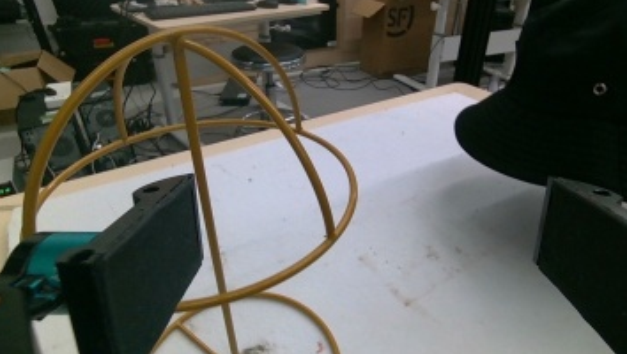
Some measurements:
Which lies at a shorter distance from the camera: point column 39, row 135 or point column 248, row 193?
point column 248, row 193
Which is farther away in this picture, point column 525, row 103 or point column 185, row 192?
point column 525, row 103
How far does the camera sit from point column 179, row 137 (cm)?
190.5 cm
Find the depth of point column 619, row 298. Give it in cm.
7.0 cm
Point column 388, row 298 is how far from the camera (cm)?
36.0 cm
